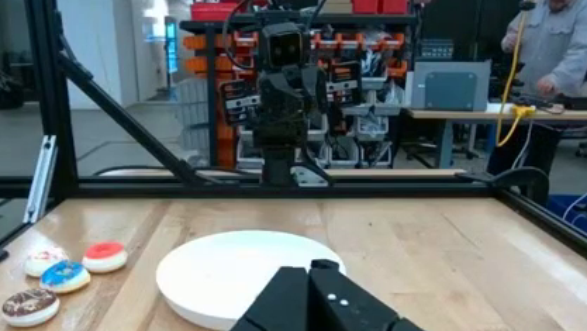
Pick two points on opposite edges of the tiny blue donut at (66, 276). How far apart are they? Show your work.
True size ≈ 4.5 cm
Opposite edges: (42, 276), (89, 276)
Size in the image = 89 - 42 = 47 px
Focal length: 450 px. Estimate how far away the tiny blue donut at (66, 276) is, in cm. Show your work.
Depth = focal length × true size / size in the image = 450 × 4.5 / 47 = 43.1 cm
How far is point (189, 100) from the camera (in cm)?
259.4
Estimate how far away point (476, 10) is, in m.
3.623
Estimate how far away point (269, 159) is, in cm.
73.5
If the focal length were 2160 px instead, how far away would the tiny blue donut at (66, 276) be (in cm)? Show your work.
Depth = focal length × true size / size in the image = 2160 × 4.5 / 47 = 206.8 cm
